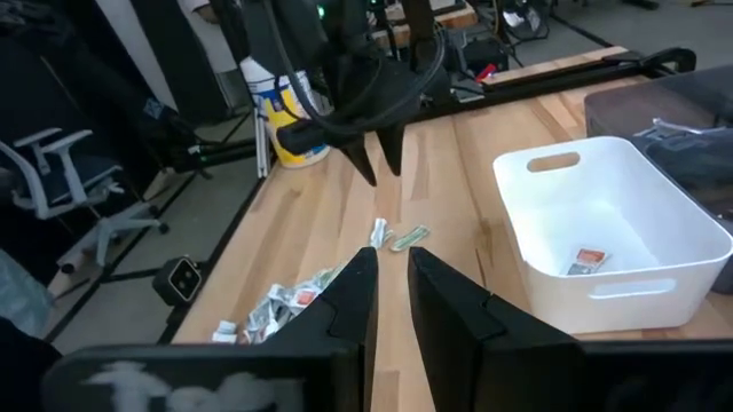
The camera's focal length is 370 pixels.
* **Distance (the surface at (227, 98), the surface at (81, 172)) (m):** 1.9
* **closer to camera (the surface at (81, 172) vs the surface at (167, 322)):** surface at (167, 322)
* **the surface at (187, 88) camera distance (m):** 3.5
